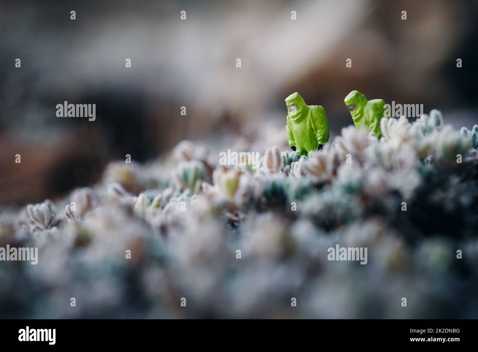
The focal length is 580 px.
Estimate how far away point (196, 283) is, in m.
0.141
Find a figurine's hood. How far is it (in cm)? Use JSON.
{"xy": [299, 106], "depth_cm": 18.7}
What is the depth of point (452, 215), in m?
0.155
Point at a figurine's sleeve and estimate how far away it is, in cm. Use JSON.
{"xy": [320, 125], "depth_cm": 18.5}
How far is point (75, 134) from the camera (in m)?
0.228
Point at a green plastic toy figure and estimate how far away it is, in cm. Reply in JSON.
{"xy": [305, 125], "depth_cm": 18.6}
